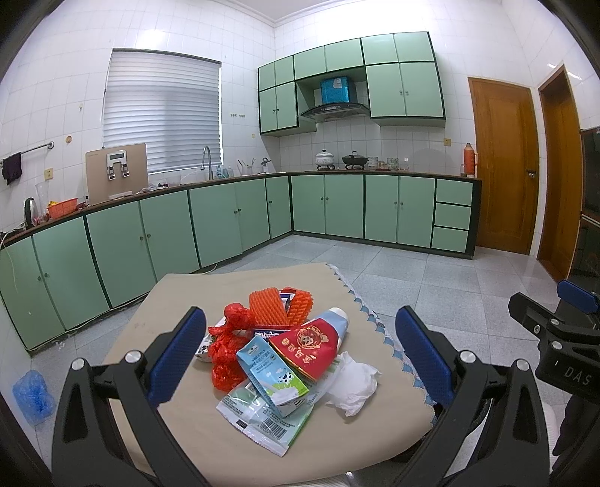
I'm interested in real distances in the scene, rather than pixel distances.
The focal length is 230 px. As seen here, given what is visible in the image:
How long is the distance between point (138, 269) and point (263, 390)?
158.0 cm

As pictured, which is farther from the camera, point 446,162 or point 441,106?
point 446,162

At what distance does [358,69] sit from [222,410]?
2849mm

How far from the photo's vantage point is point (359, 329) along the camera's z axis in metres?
0.411

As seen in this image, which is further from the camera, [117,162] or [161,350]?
[117,162]

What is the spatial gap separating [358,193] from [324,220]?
52.8 centimetres

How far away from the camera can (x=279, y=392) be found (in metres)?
0.252

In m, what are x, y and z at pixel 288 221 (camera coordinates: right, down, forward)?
(-0.168, -0.303, 2.803)

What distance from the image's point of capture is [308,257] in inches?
84.98

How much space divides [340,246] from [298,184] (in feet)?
2.954

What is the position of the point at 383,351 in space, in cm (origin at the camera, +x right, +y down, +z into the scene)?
(14.0, 18.0, 34.8)

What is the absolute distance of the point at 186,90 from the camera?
1.831 metres

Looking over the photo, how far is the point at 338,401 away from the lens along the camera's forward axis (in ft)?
0.821

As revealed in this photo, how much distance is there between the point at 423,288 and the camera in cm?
145.6

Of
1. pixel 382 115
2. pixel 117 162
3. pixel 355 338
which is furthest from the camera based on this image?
pixel 382 115

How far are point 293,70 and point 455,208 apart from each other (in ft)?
8.067

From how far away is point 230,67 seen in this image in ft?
7.188

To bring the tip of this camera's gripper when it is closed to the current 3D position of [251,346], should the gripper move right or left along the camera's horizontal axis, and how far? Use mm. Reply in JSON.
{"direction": "left", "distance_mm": 71}

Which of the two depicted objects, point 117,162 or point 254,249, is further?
point 254,249

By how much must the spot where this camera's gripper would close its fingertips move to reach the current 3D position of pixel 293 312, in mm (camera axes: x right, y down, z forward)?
(-15, 88, 282)

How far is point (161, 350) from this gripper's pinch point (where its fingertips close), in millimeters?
81

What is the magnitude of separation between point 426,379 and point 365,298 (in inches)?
56.14

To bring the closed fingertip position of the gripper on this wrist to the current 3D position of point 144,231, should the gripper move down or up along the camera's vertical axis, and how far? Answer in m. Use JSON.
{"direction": "up", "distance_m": 0.138}

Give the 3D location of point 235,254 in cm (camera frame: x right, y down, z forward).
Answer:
(-63.9, 7.8, 215.0)

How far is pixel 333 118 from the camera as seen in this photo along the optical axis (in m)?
2.653

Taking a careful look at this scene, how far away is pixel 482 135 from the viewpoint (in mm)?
1765

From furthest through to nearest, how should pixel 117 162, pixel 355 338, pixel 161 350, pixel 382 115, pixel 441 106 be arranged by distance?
pixel 382 115, pixel 441 106, pixel 117 162, pixel 355 338, pixel 161 350
